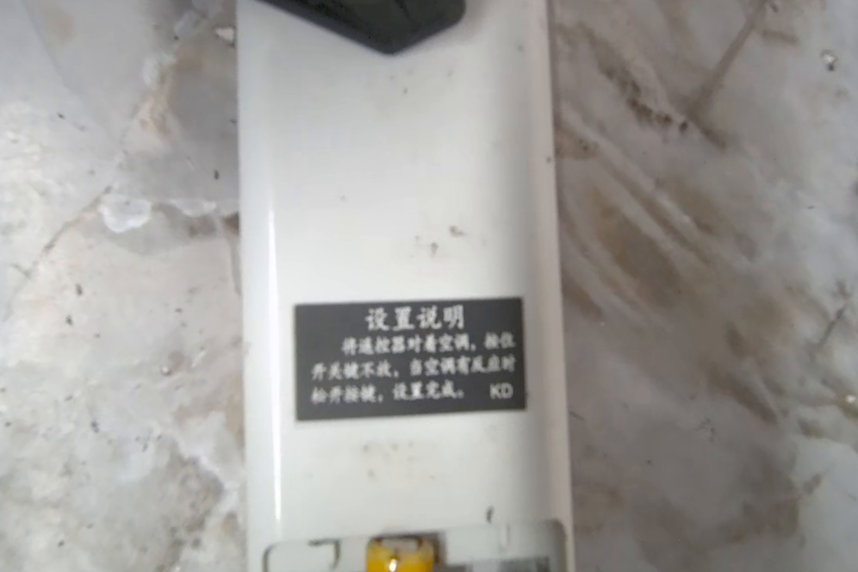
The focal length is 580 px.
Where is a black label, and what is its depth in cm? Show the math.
Location: (386, 357)
Opposite edges: (296, 362), (524, 355)
Span in pixels = sqrt((524 - 296)^2 + (362 - 355)^2) = 228 px
Actual span ≈ 3.6 cm
Depth = focal length * actual span / span in pixels = 580 * 3.6 / 228 = 9.2 cm
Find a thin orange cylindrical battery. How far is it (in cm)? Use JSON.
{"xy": [397, 558], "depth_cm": 8.8}
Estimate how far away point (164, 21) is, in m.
0.11
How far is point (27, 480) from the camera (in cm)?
10.0
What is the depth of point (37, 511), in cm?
10.0
